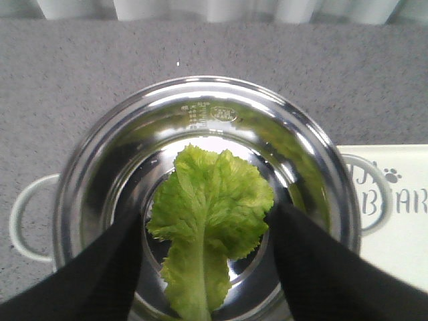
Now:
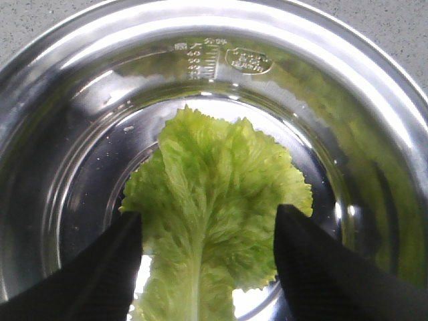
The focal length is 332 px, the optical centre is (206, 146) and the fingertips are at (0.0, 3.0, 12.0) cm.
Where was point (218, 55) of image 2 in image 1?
[206, 112]
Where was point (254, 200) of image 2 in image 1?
[236, 198]
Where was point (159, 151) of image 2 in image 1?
[174, 173]
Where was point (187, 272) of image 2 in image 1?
[195, 244]
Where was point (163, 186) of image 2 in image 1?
[178, 194]
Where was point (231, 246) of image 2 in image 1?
[223, 229]
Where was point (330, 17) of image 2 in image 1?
[262, 88]
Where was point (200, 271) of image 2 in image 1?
[204, 243]
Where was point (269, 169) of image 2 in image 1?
[245, 179]
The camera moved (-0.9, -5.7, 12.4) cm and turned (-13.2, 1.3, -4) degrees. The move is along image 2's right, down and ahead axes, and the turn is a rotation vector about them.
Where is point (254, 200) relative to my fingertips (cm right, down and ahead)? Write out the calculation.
In image 1: (236, 198)
Lens distortion: small
With the camera's turn undone = (236, 198) rotated by (13.2, -1.3, 4) degrees = (227, 123)
Parallax in y = 123 - 200 = -77 px
Pixels from centre = 123 - 146 = -23 px
Depth = (focal length * move down - pixels from centre * move ahead) / parallax = (332 * (-5.7) - (-23) * 12.4) / (-77) = (-1892.4 - (-285.2)) / (-77) = -1607.2 / (-77) = 20.9 cm
Right of the camera = (x - centre x) * depth / focal length = (254 - 206) * 20.9 / 332 = 3.0 cm
Down from the camera = (y - centre y) * depth / focal length = (200 - 146) * 20.9 / 332 = 3.4 cm
Offset = (right, down, depth) - fingertips = (3.0, 3.4, 20.9) - (0.0, 3.0, 12.0) = (3.0, 0.4, 8.9) cm
Is that point where the fingertips would close? no
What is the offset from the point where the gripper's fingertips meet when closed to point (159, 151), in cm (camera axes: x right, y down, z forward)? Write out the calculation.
In image 1: (174, 173)
Lens distortion: small
With the camera's turn undone = (174, 173) rotated by (13.2, -1.3, 4) degrees = (167, 94)
Parallax in y = 94 - 151 = -57 px
Pixels from centre = 94 - 146 = -52 px
Depth = (focal length * move down - pixels from centre * move ahead) / parallax = (332 * (-5.7) - (-52) * 12.4) / (-57) = (-1892.4 - (-644.8)) / (-57) = -1247.6 / (-57) = 21.9 cm
Right of the camera = (x - centre x) * depth / focal length = (159 - 206) * 21.9 / 332 = -3.1 cm
Down from the camera = (y - centre y) * depth / focal length = (151 - 146) * 21.9 / 332 = 0.3 cm
Offset = (right, down, depth) - fingertips = (-3.1, 0.3, 21.9) - (0.0, 3.0, 12.0) = (-3.1, -2.7, 9.9) cm
Is that point where the fingertips would close? no
